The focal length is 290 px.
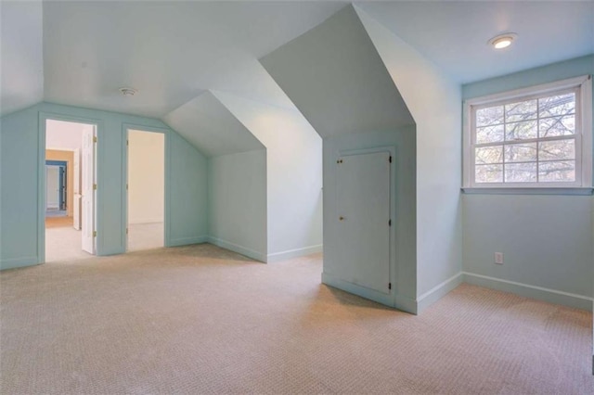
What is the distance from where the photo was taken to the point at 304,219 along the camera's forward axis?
185 inches

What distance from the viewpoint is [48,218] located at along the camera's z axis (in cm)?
939

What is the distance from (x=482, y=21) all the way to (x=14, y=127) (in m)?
5.37

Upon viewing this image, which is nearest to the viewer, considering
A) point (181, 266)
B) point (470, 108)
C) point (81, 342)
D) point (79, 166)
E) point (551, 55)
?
point (81, 342)

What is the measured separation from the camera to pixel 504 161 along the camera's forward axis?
313 cm

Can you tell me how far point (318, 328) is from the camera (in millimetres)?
2281

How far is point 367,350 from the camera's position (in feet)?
6.51

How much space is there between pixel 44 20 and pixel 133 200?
7117mm

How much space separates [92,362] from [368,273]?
228cm

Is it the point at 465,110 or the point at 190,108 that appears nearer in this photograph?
the point at 465,110

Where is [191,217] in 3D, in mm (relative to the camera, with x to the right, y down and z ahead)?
(-2032, 385, 5574)

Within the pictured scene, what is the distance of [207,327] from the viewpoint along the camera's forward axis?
230 centimetres

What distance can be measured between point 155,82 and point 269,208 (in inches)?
84.0

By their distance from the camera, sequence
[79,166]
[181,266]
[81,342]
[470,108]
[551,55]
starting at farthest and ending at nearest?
[79,166]
[181,266]
[470,108]
[551,55]
[81,342]

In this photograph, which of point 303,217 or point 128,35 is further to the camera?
point 303,217

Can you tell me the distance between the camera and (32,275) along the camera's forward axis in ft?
11.6

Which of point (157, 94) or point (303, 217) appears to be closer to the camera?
point (157, 94)

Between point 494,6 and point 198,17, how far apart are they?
80.2 inches

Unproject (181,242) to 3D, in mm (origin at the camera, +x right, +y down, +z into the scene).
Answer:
(-2176, 848, 5441)

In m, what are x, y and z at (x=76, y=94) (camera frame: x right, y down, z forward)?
(-2.84, -1.33, 3.72)

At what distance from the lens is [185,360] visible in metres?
1.87

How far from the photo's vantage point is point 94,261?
4.22 meters

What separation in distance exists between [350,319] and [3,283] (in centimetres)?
382
